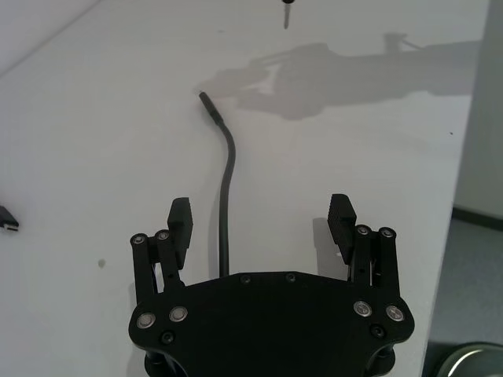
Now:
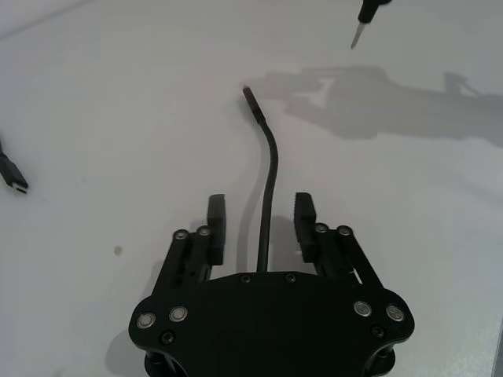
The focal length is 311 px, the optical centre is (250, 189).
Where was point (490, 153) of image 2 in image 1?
[433, 103]
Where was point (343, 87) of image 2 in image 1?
[289, 70]
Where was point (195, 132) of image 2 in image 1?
[157, 145]
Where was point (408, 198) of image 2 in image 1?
[359, 163]
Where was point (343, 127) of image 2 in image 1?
[293, 109]
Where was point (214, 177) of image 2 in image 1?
[180, 183]
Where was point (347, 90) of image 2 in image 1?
[294, 72]
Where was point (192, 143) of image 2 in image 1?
[156, 156]
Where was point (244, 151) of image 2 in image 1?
[205, 152]
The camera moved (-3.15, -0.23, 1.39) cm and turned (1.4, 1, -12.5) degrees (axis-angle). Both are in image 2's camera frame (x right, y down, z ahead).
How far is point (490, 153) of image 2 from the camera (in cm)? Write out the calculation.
In image 1: (433, 103)
Lens distortion: small
Without the rotation = (433, 103) rotated by (-1.4, -1, 12.5) degrees = (438, 152)
Parallax in x = 438 - 490 = -52 px
Pixels from centre = 438 - 250 = 188 px
Depth = (focal length · move right - pixels from centre · move ahead) / parallax = (311 · (-3.15) - 188 · 1.39) / (-52) = (-979.65 - 261.32) / (-52) = -1240.97 / (-52) = 23.9 cm
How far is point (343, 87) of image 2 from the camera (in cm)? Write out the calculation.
In image 1: (289, 70)
Lens distortion: small
Without the rotation = (289, 70) rotated by (-1.4, -1, 12.5) degrees = (307, 89)
Parallax in x = 307 - 343 = -36 px
Pixels from centre = 307 - 250 = 57 px
Depth = (focal length · move right - pixels from centre · move ahead) / parallax = (311 · (-3.15) - 57 · 1.39) / (-36) = (-979.65 - 79.23) / (-36) = -1058.88 / (-36) = 29.4 cm
